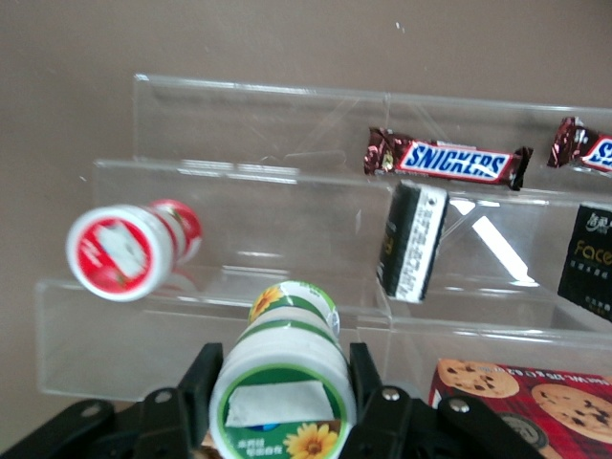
1. Between pixel column 64, row 219 and the gum @ column 284, row 379, which is further from where the shot was taken?
Pixel column 64, row 219.
2. Between pixel column 189, row 77 and pixel column 505, row 368, what's the distance?
Around 36.1 centimetres.
3. So which is further, pixel column 594, row 100 or pixel column 505, row 368?
Pixel column 594, row 100.
4. How far would I have to move to get from the gum @ column 284, row 379 to pixel column 514, row 172 in a straight line?
Around 28.9 centimetres.
5. Distance between pixel column 594, row 100 and pixel column 9, row 232 please
Around 60.8 centimetres.
6. closest to cam between pixel column 514, row 172 and pixel column 9, row 232?
Pixel column 514, row 172.
7. what depth is pixel column 189, row 77 at
Around 35.8 centimetres.
